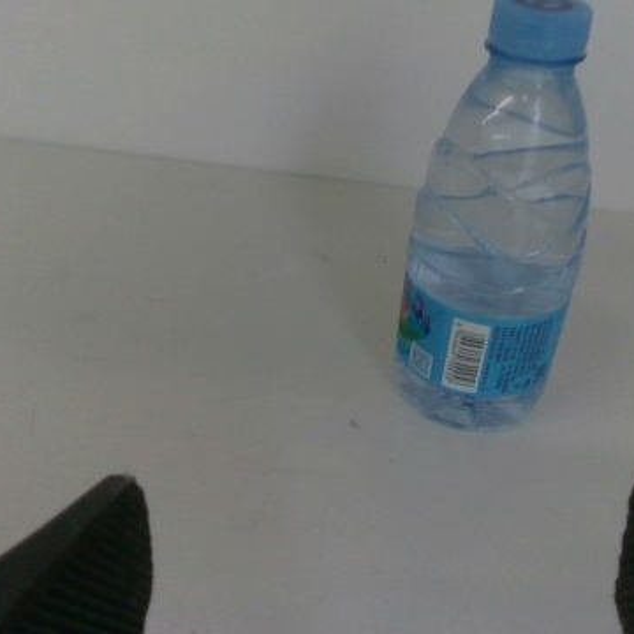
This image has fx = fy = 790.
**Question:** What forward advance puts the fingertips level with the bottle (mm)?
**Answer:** 176mm.

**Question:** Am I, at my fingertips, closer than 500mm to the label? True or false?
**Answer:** True.

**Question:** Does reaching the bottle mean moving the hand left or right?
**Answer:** Right.

